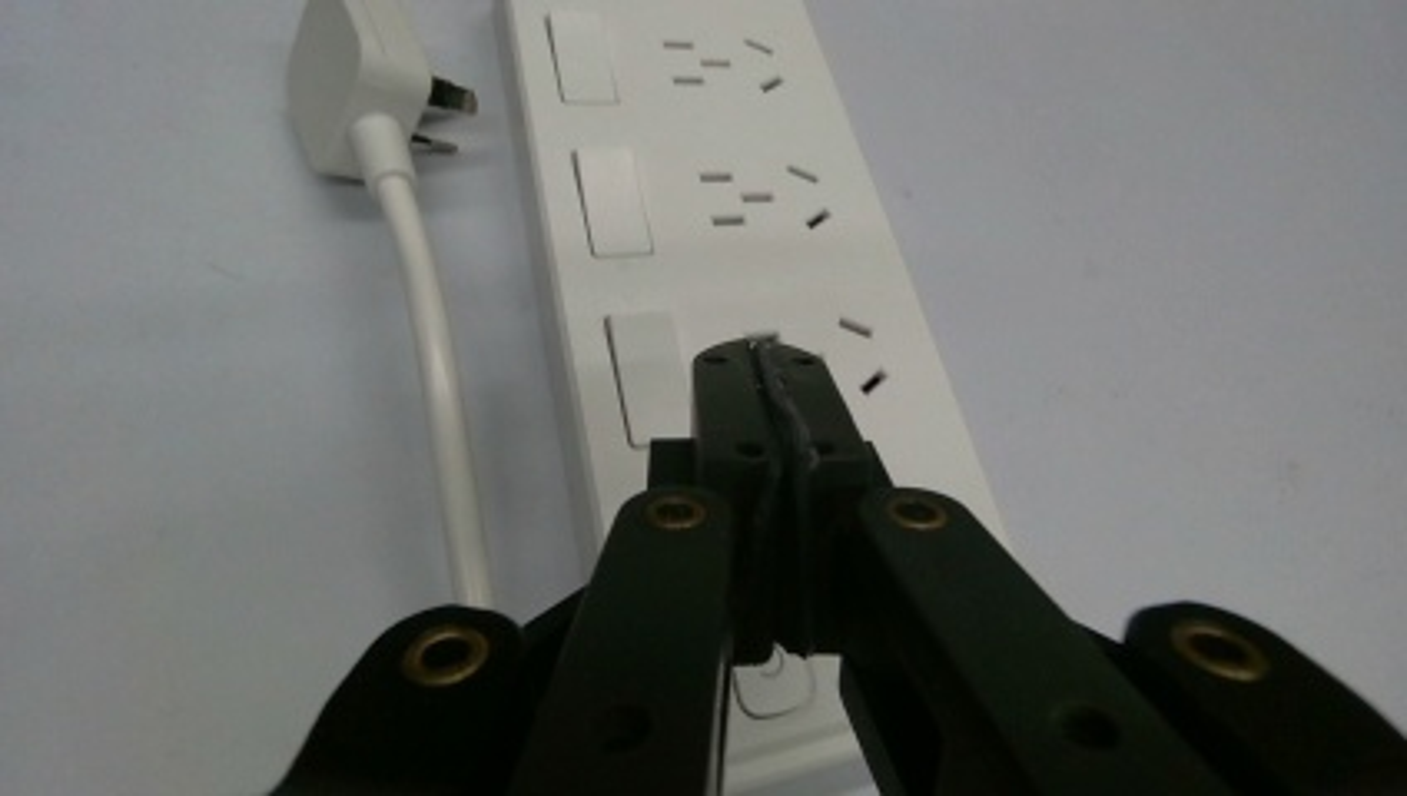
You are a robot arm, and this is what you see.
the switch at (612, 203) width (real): 0.5 inches.
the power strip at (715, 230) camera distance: 6.5 inches.
